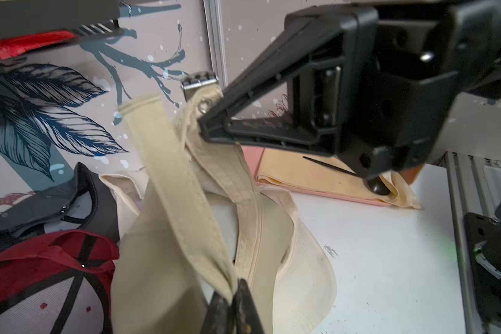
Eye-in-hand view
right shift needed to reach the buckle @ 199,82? No.
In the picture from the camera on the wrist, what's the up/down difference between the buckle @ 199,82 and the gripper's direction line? 0.08 metres up.
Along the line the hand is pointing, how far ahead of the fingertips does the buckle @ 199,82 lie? 0.05 metres.
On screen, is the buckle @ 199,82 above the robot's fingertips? Yes.
